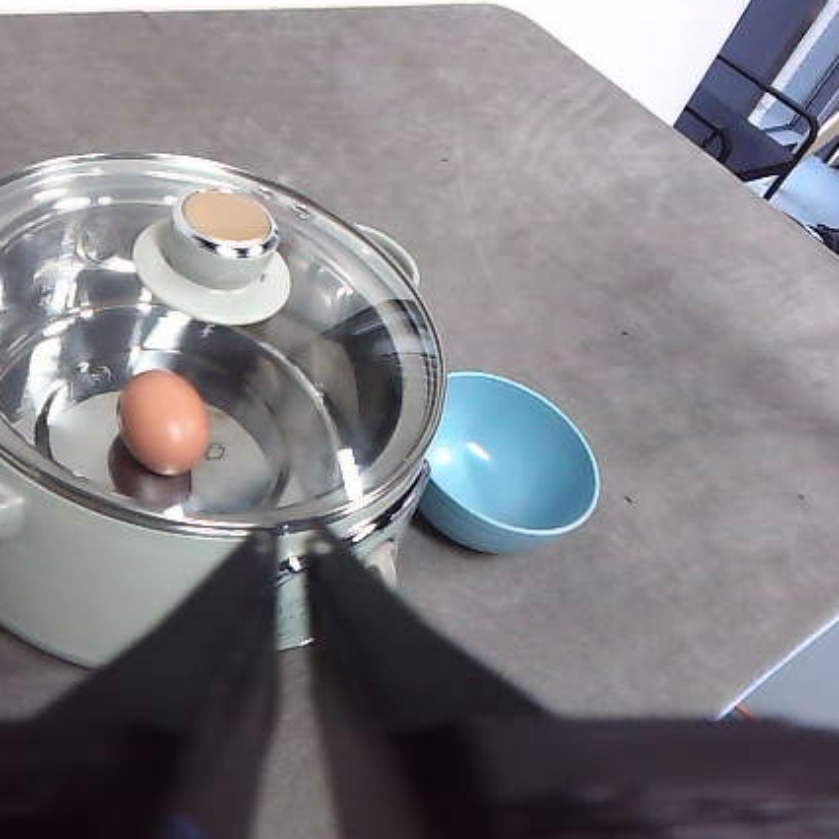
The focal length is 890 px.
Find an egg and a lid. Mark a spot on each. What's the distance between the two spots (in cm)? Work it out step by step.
Egg: at (162, 414), depth ≈ 42.4 cm
Lid: at (38, 308), depth ≈ 44.8 cm
Offset across the image ≈ 8.4 cm
Depth offset = 44.8 - 42.4 = 2.4 cm
Straight-line distance = √(offset across the image² + depth offset²) = √(8.4² + 2.4²) = 8.7 cm
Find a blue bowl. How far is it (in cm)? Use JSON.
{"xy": [516, 483], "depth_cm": 55.2}
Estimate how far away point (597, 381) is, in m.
0.675
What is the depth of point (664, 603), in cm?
54.1
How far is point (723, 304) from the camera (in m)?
0.798
